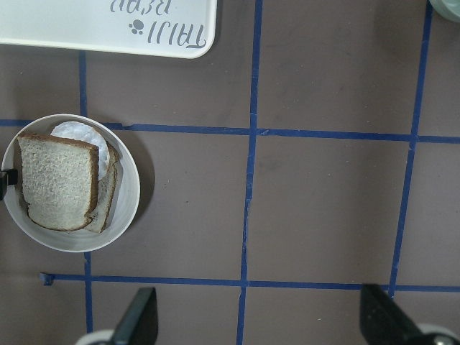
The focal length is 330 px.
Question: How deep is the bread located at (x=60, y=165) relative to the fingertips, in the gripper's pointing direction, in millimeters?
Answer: Something like 292 mm.

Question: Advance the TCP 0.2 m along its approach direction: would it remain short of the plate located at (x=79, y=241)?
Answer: yes

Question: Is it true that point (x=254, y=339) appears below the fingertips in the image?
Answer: Yes.

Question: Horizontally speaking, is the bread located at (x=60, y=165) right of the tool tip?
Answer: no

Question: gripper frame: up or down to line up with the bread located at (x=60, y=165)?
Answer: You'd move up.

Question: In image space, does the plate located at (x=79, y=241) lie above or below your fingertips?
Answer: In the frame, the plate located at (x=79, y=241) is above the fingertips.

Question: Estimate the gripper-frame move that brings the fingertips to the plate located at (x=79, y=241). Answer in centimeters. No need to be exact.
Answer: The gripper should go 24 cm left, 8 cm down and 34 cm forward.

